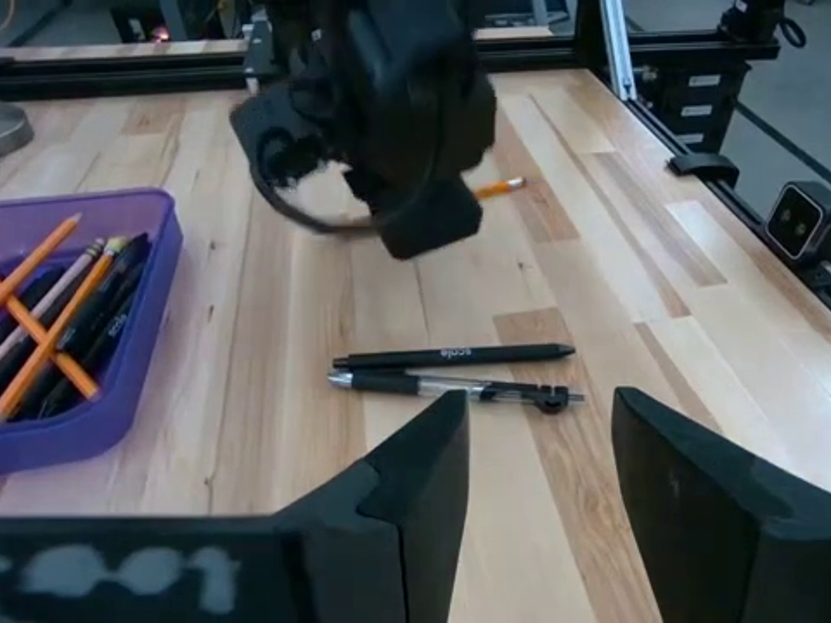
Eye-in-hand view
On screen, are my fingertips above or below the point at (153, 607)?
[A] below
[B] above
B
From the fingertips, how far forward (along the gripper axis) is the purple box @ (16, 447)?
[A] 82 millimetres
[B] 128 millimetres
B
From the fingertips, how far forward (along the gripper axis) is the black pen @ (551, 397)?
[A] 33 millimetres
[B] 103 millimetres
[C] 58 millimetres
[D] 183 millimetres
D
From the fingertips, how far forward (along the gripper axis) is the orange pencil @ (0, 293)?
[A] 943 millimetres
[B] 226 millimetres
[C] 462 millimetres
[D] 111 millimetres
B
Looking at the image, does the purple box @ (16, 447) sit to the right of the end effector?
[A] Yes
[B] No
B
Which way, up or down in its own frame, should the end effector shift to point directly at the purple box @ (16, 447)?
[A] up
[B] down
B
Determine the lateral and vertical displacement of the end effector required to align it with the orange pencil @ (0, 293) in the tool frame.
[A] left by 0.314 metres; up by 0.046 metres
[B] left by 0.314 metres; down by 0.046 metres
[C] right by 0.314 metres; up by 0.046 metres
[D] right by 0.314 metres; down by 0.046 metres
B
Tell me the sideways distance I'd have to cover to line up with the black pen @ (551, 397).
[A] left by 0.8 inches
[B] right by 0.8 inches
B
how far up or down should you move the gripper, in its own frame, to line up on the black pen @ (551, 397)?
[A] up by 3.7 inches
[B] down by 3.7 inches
B
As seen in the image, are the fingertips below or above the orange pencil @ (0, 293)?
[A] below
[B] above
A
